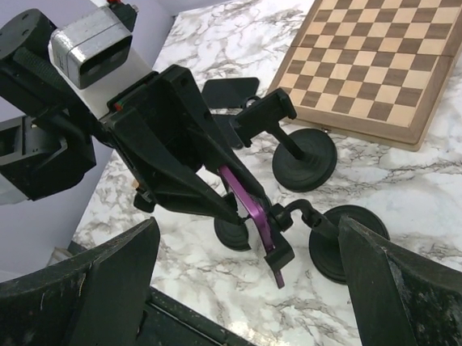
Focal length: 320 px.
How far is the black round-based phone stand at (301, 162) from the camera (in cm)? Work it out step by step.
Real size ≈ 10.9 cm
Opposite edges: (280, 184), (328, 137)
Size in the image = √((328 - 280)² + (184 - 137)²) = 67 px
Distance from the camera = focal length · real size / size in the image = 320 · 10.9 / 67 = 52.1 cm
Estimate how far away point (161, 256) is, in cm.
61.8
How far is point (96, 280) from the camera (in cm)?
9.3
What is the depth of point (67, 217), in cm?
81.6
